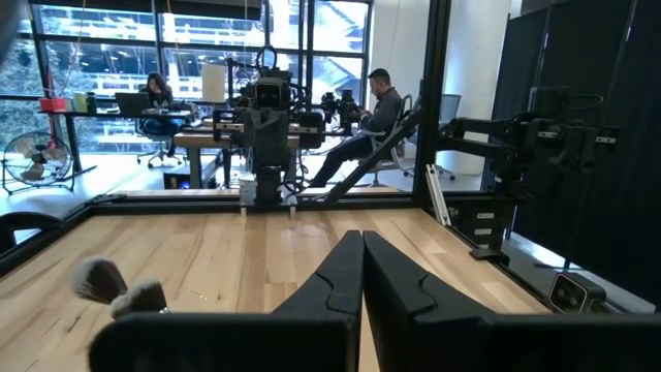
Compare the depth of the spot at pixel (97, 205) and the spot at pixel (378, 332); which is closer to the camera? The spot at pixel (378, 332)
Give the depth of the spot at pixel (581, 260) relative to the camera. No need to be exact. 7 ft
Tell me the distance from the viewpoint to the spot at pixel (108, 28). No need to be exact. 12 ft
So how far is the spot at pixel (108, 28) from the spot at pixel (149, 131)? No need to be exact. 5 ft
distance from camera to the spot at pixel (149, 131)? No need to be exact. 11 ft
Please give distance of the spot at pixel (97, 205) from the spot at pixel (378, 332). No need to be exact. 3 ft
